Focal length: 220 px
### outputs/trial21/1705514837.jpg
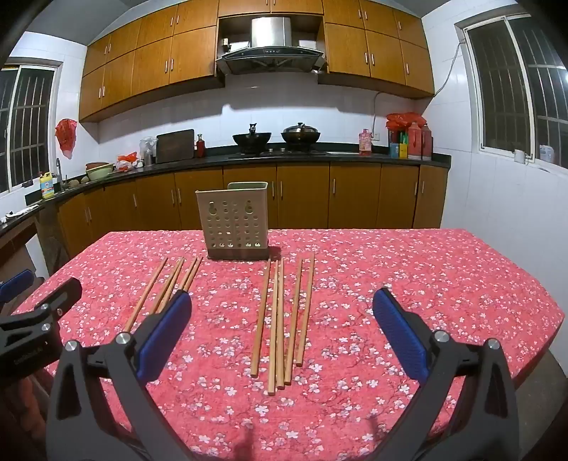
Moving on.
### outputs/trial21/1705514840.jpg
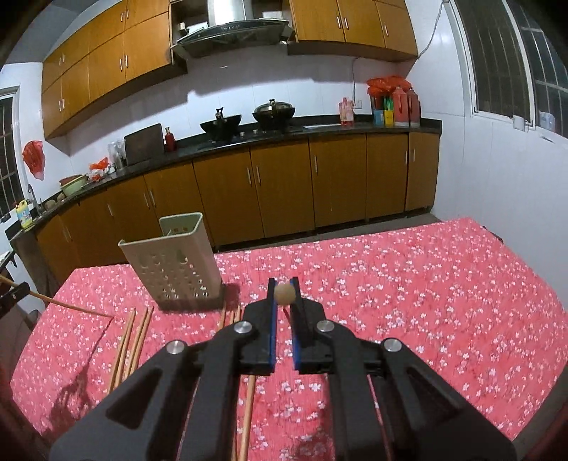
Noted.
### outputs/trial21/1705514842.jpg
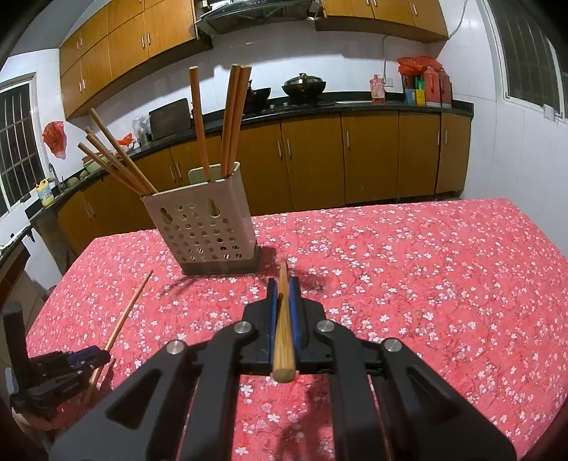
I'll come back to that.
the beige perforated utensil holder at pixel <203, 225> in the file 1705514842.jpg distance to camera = 10.4 inches
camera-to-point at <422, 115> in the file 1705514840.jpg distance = 59.5 inches
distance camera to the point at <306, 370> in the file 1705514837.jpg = 8.0 inches
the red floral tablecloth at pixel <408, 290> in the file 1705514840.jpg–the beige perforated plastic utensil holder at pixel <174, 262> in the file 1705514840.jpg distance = 14.3 inches
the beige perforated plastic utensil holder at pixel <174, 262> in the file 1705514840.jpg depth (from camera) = 10.9 inches
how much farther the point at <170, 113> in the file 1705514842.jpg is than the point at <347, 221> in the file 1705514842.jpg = 47.0 inches
